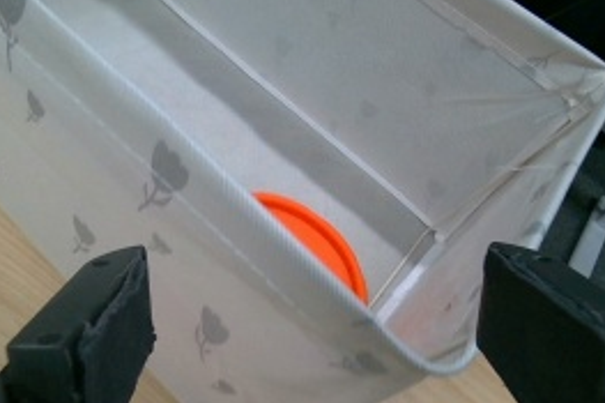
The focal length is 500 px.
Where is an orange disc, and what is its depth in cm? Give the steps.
Location: (304, 222)
Edges: (276, 193), (364, 281)
Size in pixels = sqrt((364 - 276)^2 + (281 - 193)^2) = 124 px
Actual size ≈ 10.1 cm
Depth = focal length * actual size / size in pixels = 500 * 10.1 / 124 = 40.7 cm
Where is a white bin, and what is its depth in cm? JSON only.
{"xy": [254, 107], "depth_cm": 47.0}
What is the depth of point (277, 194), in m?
0.423
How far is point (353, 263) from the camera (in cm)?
39.7
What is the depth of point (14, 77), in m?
0.212
